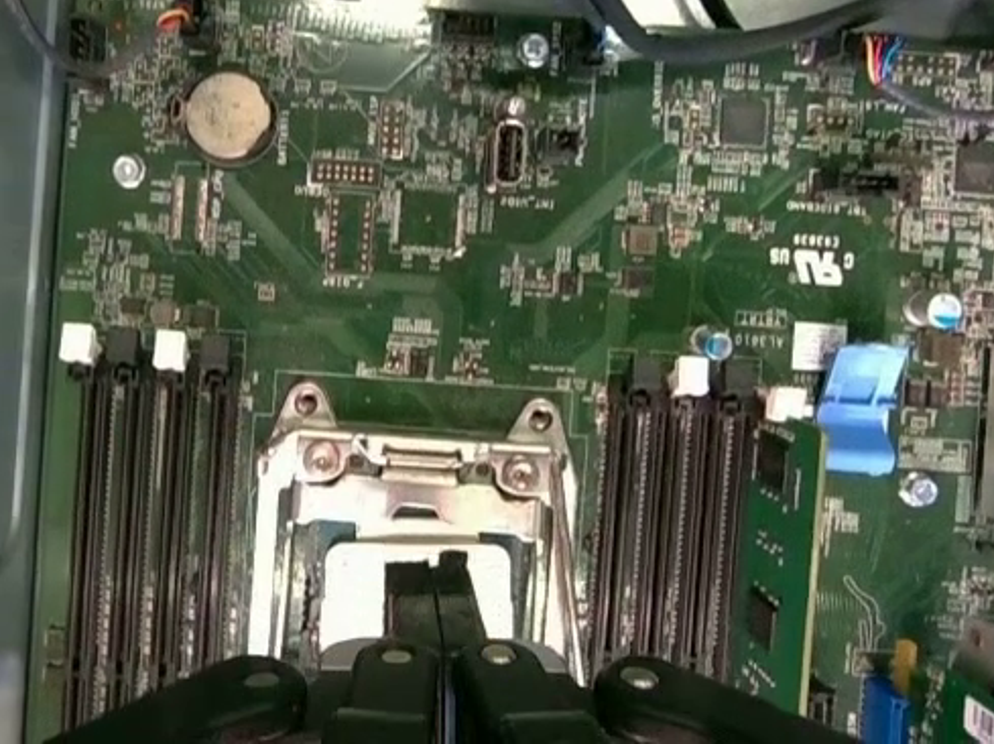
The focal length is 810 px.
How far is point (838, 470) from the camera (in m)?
0.188
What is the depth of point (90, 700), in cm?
19.0
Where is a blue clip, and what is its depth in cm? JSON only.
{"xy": [862, 387], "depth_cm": 18.8}
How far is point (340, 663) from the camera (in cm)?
10.9
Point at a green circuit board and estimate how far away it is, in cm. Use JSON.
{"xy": [393, 261], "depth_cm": 19.3}
